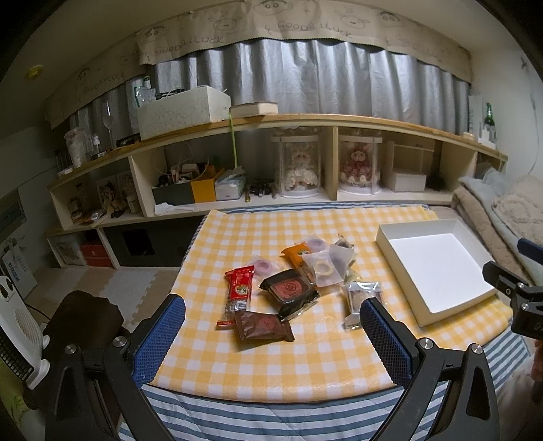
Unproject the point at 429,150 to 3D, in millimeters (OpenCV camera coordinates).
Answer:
(781, -426, 804)

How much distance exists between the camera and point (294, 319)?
37.4 cm

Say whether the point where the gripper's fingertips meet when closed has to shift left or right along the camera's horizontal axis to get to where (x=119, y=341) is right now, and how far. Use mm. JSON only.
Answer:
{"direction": "left", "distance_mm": 60}

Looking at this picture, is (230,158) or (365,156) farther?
(230,158)

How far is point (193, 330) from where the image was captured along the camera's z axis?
0.35m

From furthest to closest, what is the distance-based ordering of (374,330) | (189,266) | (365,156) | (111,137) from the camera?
1. (111,137)
2. (365,156)
3. (189,266)
4. (374,330)

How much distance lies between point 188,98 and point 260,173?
484mm

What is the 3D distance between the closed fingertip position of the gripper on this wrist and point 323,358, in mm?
257

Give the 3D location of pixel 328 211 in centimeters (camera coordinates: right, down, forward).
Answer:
(17.1, -7.8, 65.0)

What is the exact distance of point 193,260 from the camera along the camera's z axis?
0.49 meters

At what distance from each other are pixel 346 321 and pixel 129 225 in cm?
99.2

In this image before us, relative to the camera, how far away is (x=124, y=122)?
861 millimetres

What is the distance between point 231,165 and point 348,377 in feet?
2.96

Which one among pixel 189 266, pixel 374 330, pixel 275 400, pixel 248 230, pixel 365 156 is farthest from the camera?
pixel 365 156

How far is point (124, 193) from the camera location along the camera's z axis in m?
0.88

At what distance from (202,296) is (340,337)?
27.6 centimetres

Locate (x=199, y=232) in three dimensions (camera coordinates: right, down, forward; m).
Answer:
(-0.196, -0.012, 0.564)

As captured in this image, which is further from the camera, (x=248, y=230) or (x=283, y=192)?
(x=283, y=192)

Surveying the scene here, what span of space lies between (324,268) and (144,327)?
0.41 meters

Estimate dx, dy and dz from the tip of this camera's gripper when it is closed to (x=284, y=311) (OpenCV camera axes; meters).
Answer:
(0.023, 0.100, 0.243)

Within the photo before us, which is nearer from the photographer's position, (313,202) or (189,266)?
(189,266)

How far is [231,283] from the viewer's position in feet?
1.40

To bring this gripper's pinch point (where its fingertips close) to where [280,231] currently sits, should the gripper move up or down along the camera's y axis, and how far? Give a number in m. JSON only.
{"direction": "up", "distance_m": 0.049}

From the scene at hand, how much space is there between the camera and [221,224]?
0.61 m

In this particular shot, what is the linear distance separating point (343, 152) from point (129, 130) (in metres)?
1.08

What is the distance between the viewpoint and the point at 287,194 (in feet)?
2.52

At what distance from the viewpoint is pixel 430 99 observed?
70.6 cm
